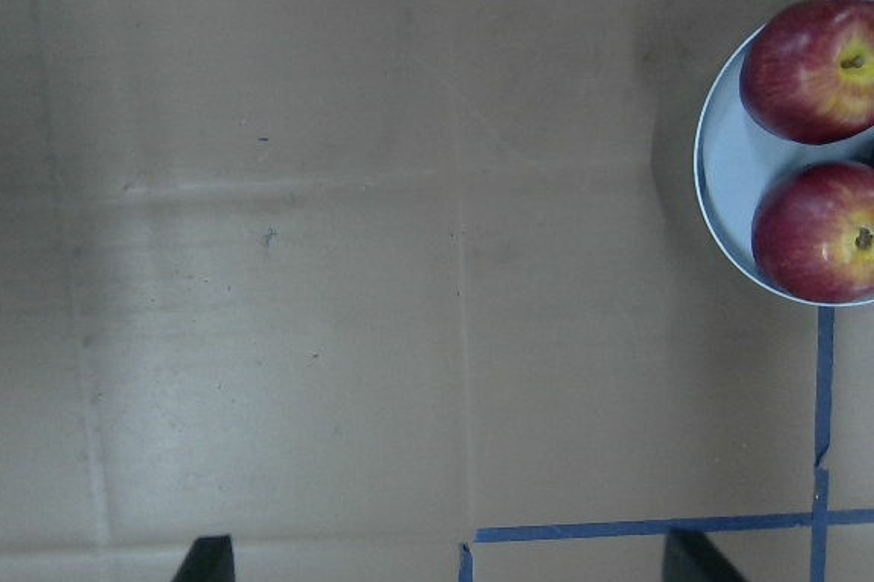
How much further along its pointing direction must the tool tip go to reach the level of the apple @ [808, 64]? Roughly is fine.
About 0.22 m along the axis.

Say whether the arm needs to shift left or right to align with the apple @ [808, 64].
Pretty sure it's right.

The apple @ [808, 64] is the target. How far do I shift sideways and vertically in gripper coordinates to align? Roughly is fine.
It's 0.20 m right and 0.16 m up.

